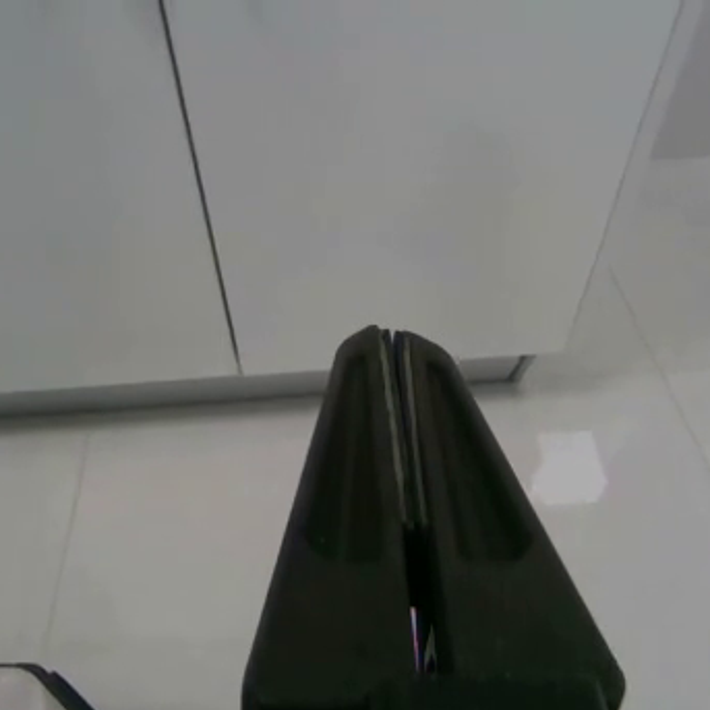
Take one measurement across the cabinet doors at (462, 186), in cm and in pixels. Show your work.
Real size ≈ 40.1 cm
Edges: (205, 186), (617, 186)
Size in the image = 617 - 205 = 412 px
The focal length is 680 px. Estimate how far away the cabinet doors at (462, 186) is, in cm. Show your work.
Distance = focal length · real size / size in the image = 680 · 40.1 / 412 = 66.2 cm
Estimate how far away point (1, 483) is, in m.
0.842
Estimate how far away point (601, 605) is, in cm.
73.2
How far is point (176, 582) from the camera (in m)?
0.753
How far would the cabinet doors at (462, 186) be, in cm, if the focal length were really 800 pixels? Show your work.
Distance = focal length · real size / size in the image = 800 · 40.1 / 412 = 77.9 cm
